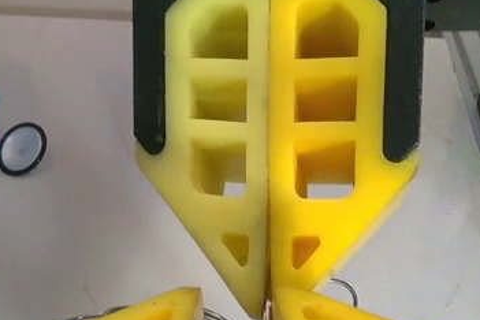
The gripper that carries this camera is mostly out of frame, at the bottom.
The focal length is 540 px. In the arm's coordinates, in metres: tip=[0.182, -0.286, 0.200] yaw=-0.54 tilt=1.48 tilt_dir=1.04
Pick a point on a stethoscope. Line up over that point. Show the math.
Stethoscope: pixel (22, 147)
Spot straight below the gripper: (236, 315)
Error right in the image: about -0.185 m
Error up in the image: about 0.305 m
Image right, in the arm's axes = (cos(yaw), sin(yaw)) = (cos(-0.54), sin(-0.54)) = (0.858, -0.514)
Image up, in the arm's axes = (-sin(yaw), cos(yaw)) = (0.514, 0.858)
Move = error right * image right + error up * image up = -0.185 * (0.858, -0.514) + 0.305 * (0.514, 0.858) = (-0.002, 0.357) m
New position = tip + move = (0.182, -0.286) + (-0.002, 0.357) = (0.180, 0.071) m
Distance to move = sqrt((-0.002)^2 + 0.357^2) = 0.357 m
Lined up before moving (within 0.02 m)? 0.357 >= 0.02, so no
